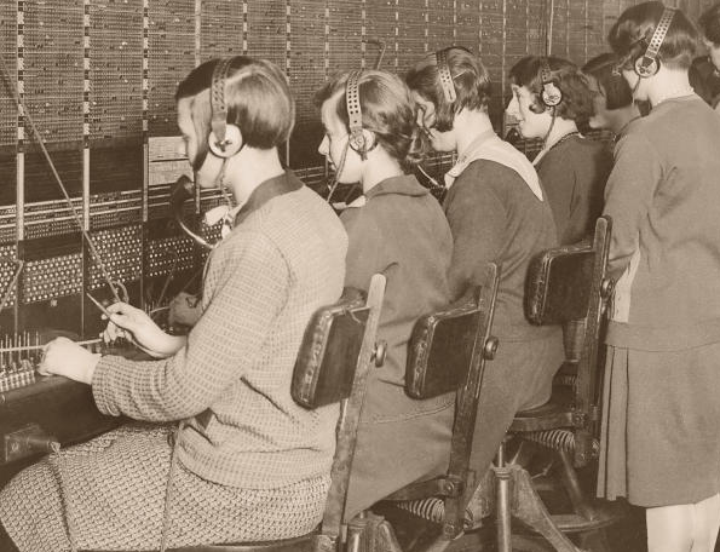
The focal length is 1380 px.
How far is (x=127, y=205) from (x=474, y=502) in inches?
43.2

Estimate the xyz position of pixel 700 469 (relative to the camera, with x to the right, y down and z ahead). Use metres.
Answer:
(0.79, 0.45, 3.22)

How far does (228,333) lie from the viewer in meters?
2.23

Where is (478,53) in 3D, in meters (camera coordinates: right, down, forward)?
(0.45, -0.84, 5.22)

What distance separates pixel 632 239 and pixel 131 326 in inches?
49.4

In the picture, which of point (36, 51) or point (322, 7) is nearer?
point (36, 51)

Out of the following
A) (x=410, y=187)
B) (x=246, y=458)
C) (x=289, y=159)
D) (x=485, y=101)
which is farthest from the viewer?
(x=289, y=159)

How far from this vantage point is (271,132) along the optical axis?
7.98ft

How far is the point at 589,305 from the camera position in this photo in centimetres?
313

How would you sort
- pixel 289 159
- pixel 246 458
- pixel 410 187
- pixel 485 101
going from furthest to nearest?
pixel 289 159 → pixel 485 101 → pixel 410 187 → pixel 246 458

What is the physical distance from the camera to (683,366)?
125 inches

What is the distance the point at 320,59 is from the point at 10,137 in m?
1.40

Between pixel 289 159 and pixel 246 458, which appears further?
pixel 289 159

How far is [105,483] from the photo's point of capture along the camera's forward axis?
236 centimetres

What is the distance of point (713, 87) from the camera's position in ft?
22.9

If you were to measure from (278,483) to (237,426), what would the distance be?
12cm

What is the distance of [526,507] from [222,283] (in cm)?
123

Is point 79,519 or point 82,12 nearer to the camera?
point 79,519

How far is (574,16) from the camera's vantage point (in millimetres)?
6064

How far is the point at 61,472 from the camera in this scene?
2396 mm

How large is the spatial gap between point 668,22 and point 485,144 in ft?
1.65

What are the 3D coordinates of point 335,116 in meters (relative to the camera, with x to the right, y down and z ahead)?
(-0.05, -0.33, 2.90)

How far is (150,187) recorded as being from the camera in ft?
11.3
